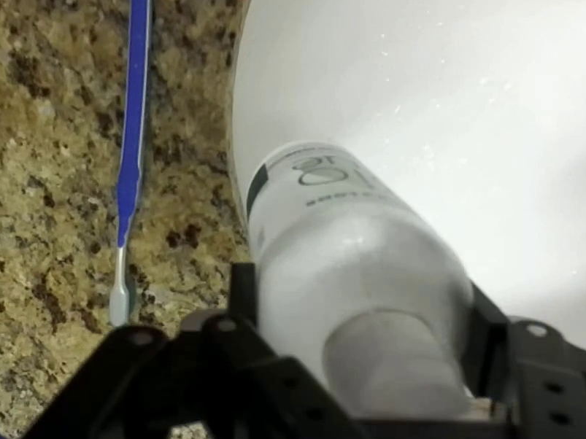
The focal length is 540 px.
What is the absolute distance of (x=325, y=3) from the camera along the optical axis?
0.257 m

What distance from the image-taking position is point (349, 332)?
12.6 cm

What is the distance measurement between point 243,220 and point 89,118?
97 millimetres

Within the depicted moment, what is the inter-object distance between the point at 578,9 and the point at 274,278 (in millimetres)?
204

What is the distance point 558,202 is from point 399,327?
0.188m

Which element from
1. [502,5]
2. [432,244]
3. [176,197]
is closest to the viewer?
[432,244]

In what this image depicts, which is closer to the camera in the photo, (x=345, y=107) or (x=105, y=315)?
(x=345, y=107)

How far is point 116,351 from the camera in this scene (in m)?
0.106

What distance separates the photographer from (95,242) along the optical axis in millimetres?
297

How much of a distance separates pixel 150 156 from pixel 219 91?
0.051 m

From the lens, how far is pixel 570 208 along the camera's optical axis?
27.7 cm

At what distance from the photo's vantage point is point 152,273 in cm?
29.8

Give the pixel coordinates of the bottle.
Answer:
[357,262]

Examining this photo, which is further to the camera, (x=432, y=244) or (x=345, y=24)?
(x=345, y=24)

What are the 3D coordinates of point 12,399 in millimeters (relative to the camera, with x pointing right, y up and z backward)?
(-184, -119, -336)

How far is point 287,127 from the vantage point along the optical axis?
275 mm

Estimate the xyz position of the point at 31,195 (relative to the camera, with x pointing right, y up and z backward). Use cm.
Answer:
(-14.7, 1.3, -29.3)

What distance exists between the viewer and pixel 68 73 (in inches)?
10.66
